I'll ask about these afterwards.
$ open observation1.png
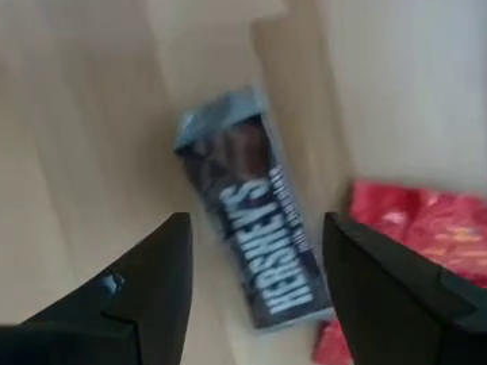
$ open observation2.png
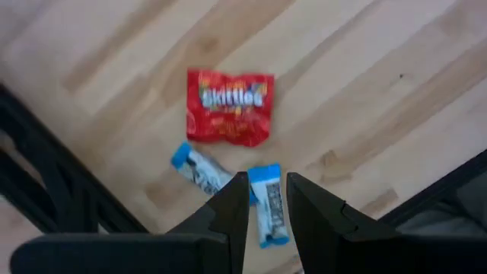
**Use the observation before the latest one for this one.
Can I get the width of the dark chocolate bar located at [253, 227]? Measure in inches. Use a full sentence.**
The span of the dark chocolate bar located at [253, 227] from edge to edge is 1.0 inches.

